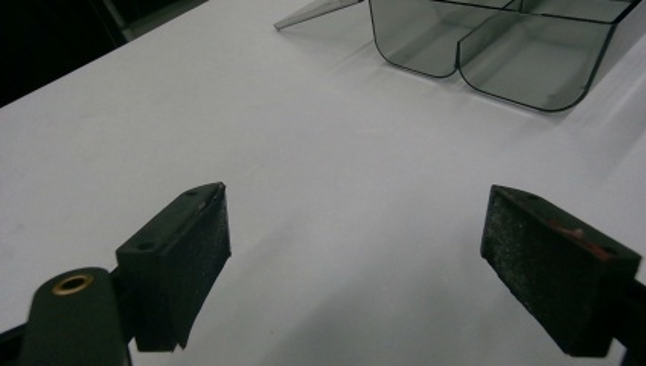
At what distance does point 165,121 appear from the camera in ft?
0.850

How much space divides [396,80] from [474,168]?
0.095 metres

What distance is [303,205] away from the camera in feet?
0.570

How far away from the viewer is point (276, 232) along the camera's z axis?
16.5 centimetres

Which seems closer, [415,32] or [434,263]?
[434,263]

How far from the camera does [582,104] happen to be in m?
0.179

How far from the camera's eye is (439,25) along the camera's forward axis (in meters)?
0.228

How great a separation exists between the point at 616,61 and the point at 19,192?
0.394 meters

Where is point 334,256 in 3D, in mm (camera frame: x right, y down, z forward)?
(6, 34, 150)

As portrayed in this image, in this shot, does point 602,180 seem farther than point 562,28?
No

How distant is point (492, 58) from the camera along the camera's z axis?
8.09 inches

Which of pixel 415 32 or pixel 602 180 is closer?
pixel 602 180

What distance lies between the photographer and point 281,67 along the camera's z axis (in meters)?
0.279

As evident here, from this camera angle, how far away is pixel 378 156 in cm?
18.6

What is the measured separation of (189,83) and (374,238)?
23.2 cm

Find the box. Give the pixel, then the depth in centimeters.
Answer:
[494,52], 20.8 centimeters

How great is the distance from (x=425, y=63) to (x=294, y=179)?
124mm

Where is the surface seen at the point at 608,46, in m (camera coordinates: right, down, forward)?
(0.133, -0.063, 0.151)
